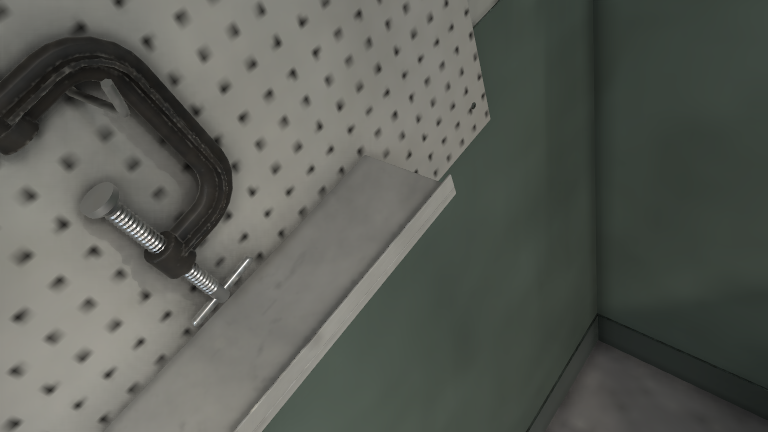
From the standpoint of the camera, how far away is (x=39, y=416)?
1.080ft

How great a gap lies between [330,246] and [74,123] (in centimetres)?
19.3

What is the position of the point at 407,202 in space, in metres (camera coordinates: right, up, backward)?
(0.019, 0.011, -0.421)

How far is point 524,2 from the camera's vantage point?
628 mm

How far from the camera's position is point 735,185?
838mm

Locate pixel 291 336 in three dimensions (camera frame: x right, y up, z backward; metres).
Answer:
(-0.064, -0.084, -0.371)

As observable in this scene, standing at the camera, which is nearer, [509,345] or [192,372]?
[192,372]

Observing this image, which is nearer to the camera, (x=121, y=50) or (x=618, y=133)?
(x=121, y=50)

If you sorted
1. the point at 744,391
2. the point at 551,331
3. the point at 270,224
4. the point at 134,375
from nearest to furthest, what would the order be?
the point at 134,375, the point at 270,224, the point at 551,331, the point at 744,391

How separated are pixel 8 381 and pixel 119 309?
0.225 ft

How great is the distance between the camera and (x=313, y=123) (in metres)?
0.418

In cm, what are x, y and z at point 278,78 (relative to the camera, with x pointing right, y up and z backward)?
(-7.5, 9.8, -37.9)

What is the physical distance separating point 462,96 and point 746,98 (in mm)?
443

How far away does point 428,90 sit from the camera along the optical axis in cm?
51.3

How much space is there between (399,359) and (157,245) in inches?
16.78

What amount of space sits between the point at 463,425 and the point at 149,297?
28.37 inches

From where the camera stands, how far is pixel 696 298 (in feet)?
3.600

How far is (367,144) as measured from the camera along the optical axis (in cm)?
47.3

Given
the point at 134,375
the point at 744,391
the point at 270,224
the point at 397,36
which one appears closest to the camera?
the point at 134,375

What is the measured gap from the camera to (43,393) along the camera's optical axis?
12.85 inches

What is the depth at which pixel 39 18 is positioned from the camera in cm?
26.2

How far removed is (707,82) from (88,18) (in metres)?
0.768

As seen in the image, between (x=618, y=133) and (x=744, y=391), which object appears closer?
(x=618, y=133)
